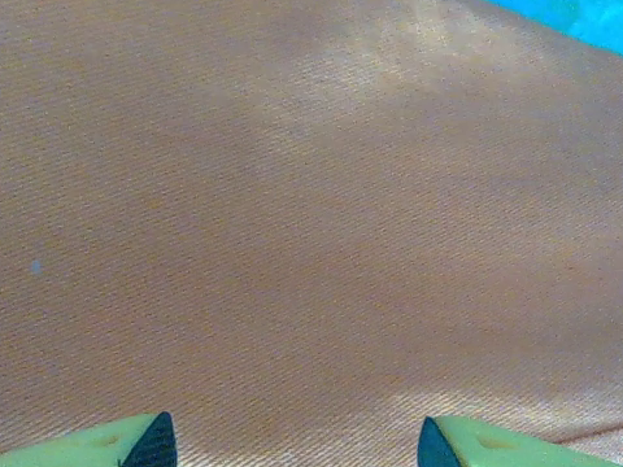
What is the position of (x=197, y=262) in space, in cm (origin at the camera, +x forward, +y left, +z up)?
(15.7, 3.5, -0.9)

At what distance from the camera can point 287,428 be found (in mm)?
164

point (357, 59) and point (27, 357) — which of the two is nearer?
point (27, 357)

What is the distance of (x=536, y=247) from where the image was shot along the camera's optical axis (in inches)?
8.34

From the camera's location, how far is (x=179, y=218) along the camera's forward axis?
156 mm

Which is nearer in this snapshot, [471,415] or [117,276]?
[117,276]

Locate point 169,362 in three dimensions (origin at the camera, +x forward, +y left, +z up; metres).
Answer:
(0.151, 0.043, -0.039)

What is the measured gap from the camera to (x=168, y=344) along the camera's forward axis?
0.497 feet

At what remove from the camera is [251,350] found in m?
0.161

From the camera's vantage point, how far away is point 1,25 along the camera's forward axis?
141 millimetres

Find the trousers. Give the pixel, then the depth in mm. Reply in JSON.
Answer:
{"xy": [266, 200], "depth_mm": 168}

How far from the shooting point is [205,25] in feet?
0.538

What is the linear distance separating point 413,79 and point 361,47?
24 millimetres

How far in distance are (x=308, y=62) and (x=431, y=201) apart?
6.8 cm

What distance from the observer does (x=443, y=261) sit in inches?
7.61

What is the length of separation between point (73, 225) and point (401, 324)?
4.50 inches

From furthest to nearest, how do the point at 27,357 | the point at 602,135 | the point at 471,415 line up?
the point at 602,135 → the point at 471,415 → the point at 27,357

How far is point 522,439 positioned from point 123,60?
0.144m
